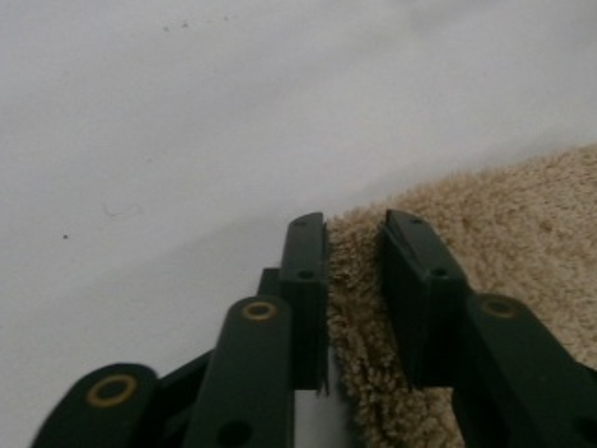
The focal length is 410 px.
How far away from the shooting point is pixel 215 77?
13.5 cm

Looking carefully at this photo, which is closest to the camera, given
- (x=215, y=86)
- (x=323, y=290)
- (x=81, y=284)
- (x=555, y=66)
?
(x=323, y=290)

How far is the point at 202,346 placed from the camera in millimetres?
104

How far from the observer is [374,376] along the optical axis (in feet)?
0.283

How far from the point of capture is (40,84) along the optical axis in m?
0.124

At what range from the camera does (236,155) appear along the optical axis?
0.126m

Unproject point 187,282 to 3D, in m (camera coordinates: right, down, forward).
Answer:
(-0.029, 0.016, 0.109)

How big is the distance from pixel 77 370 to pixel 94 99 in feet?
0.257

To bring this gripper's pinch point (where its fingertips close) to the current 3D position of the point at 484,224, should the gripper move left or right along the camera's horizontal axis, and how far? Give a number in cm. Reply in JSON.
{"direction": "right", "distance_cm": 3.5}

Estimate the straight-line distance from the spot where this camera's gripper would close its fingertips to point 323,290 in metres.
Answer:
0.042

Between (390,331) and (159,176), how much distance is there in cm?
7.7

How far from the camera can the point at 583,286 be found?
0.326 feet

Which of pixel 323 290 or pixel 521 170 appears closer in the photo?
pixel 323 290

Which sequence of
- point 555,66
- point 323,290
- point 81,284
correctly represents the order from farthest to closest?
point 555,66 > point 81,284 > point 323,290

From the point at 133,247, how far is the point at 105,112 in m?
0.044

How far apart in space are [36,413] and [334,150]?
105 mm

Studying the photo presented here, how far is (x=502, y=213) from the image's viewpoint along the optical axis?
107mm

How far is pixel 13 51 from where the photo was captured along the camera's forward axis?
127mm

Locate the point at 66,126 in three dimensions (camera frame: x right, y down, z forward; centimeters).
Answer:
(-6.8, -2.9, 12.0)

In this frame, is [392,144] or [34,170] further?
[392,144]

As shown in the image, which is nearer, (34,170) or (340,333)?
(340,333)

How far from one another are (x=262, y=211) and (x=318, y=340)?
0.180 ft

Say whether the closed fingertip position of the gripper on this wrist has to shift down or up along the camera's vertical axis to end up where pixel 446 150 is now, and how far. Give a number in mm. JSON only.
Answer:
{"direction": "up", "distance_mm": 33}

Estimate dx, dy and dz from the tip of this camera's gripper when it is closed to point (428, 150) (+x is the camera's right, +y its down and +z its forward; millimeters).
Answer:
(31, -33, 25)

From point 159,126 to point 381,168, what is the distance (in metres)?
0.071

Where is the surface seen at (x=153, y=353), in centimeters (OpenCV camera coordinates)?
(-3.6, 3.2, 10.1)

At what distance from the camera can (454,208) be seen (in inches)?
4.19
